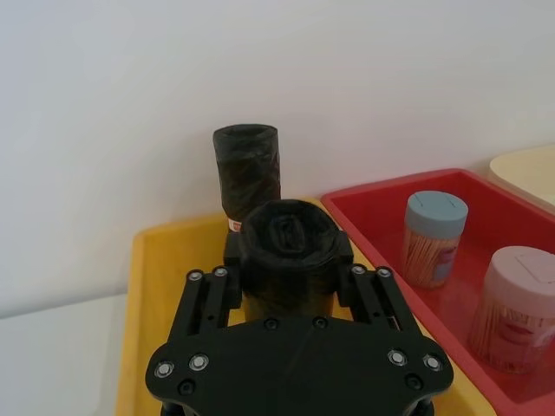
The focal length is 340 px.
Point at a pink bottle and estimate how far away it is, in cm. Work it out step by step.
Pixel: (513, 324)
Edge pixels: (502, 370), (535, 249)
Size in the image = √((535 - 502)² + (370 - 249)²) = 125 px
Actual size ≈ 9.0 cm
Distance from the camera = focal length · actual size / size in the image = 340 · 9.0 / 125 = 24.5 cm
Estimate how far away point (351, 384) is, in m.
0.097
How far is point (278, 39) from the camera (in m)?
0.287
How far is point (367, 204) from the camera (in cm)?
36.1
